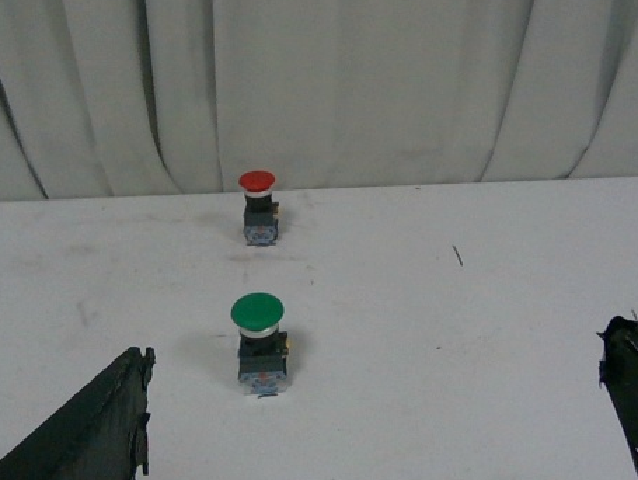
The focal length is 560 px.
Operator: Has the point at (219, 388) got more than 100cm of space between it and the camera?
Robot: No.
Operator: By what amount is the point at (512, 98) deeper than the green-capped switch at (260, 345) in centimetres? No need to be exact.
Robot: 25cm.
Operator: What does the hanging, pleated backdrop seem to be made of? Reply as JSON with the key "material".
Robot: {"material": "fabric"}
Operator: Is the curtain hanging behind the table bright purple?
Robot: No, it's pale grey.
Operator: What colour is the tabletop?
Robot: White
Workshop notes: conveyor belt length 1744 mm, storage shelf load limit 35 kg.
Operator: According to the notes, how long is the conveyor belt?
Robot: 1744 mm
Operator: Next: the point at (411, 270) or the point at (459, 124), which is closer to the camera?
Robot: The point at (411, 270).
